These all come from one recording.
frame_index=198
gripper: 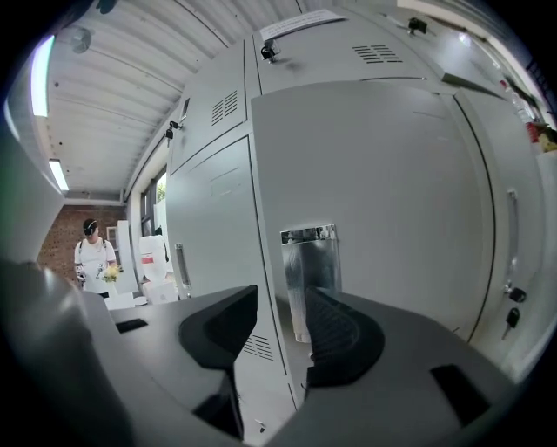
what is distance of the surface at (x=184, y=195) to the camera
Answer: The surface at (x=184, y=195) has a depth from the camera of 24.3 cm.
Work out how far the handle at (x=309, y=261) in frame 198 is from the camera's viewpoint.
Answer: From where the picture was taken, the handle at (x=309, y=261) in frame 198 is about 14.1 cm away.
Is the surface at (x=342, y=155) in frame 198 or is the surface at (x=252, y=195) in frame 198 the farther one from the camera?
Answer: Between the surface at (x=342, y=155) in frame 198 and the surface at (x=252, y=195) in frame 198, the object deeper in the scene is the surface at (x=252, y=195) in frame 198.
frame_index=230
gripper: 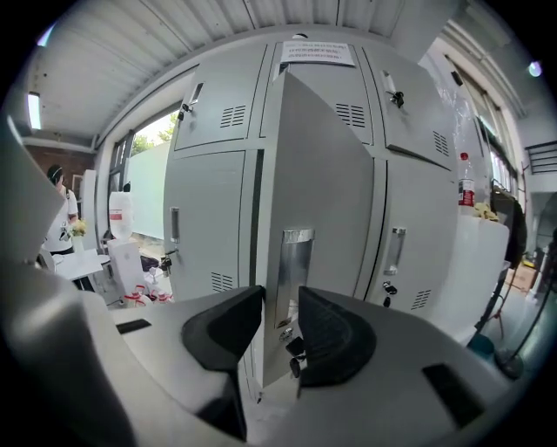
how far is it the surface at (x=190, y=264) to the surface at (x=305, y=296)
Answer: Going straight from the surface at (x=190, y=264) to the surface at (x=305, y=296) covers 39.5 cm.
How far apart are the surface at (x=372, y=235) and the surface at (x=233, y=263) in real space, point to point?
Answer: The surface at (x=372, y=235) and the surface at (x=233, y=263) sit about 33.4 cm from each other.
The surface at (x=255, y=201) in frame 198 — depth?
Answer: The depth of the surface at (x=255, y=201) in frame 198 is 16.9 cm.
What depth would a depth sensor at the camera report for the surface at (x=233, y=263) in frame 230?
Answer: In camera coordinates, the surface at (x=233, y=263) in frame 230 has a depth of 31.5 cm.
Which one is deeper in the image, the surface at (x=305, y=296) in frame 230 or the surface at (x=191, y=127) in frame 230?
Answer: Comparing how far the surface at (x=191, y=127) in frame 230 and the surface at (x=305, y=296) in frame 230 are from the camera, the farther is the surface at (x=191, y=127) in frame 230.
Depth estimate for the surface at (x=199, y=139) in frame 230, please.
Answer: The surface at (x=199, y=139) in frame 230 appears at a camera distance of 30.4 cm.
